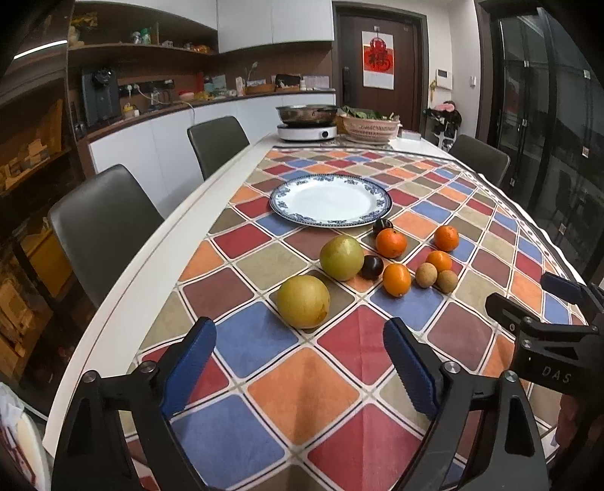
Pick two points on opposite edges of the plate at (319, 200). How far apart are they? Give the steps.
Real span ≈ 21.5 cm
Edge pixels: (270, 199), (391, 202)
Apparent span = √((391 − 270)² + (202 − 199)²) = 121 px
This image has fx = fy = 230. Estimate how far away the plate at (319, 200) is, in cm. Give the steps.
Distance from the camera = focal length × real span ÷ apparent span = 230 × 21.5 ÷ 121 = 40.9 cm
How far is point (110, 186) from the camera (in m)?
0.554
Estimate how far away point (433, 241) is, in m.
0.310
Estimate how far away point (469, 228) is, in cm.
33.8
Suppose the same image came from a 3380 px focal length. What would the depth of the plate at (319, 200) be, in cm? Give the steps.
Distance from the camera = focal length × real span ÷ apparent span = 3380 × 21.5 ÷ 121 = 600.6 cm
